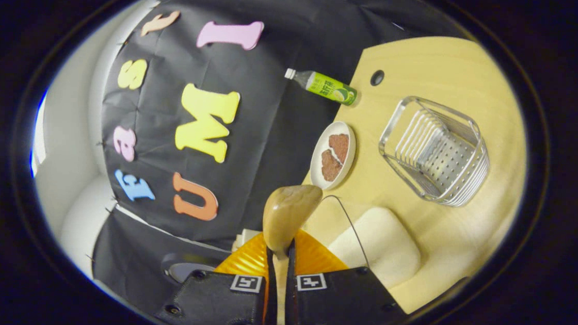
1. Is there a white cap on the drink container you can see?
Yes, there is.
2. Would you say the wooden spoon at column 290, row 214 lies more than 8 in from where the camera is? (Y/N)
N
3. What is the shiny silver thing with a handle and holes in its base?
A metal basket.
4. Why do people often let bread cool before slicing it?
Cooling lets the inside set, so the bread slices cleanly instead of turning gummy or tearing.
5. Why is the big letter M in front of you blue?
The big letter M is actually yellow, not blue.
